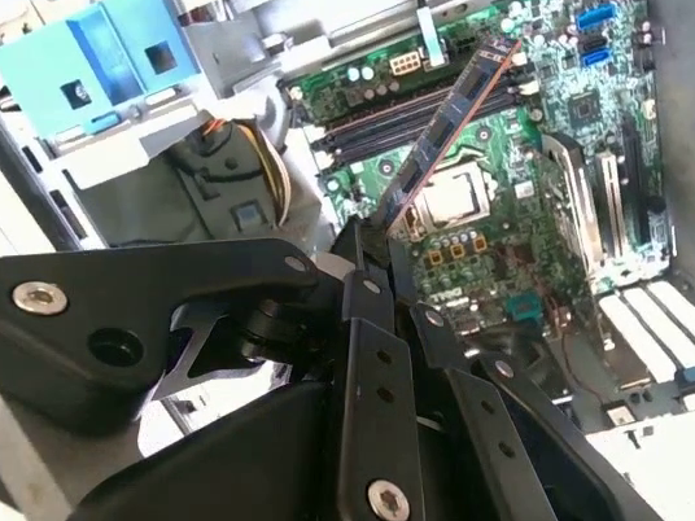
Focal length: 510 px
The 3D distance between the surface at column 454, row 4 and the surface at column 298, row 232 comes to 18.9cm.
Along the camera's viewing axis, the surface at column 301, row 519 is 6.3cm out.
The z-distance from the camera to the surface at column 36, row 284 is 7.1cm.
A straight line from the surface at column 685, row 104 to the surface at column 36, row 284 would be 38.0cm long.
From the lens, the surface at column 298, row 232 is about 37.0cm away.
